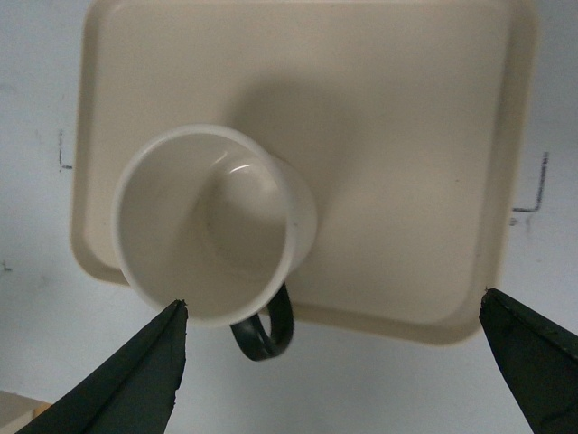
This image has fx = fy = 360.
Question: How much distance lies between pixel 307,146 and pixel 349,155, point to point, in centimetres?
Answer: 2.8 centimetres

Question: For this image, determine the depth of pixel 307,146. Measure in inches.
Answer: 9.4 inches

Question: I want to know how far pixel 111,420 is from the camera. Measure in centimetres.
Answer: 6.4 centimetres

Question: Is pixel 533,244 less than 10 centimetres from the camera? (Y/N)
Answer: N

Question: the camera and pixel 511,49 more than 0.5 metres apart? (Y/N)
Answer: N

